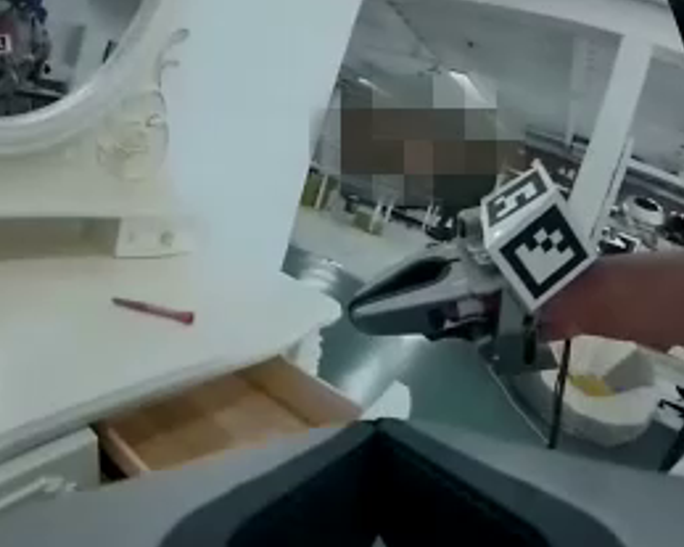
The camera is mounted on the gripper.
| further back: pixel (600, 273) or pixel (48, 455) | pixel (48, 455) |
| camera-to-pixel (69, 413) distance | 35.9cm |
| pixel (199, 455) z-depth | 53.1cm |
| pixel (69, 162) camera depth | 60.6cm |
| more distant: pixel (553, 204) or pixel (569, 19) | pixel (569, 19) |
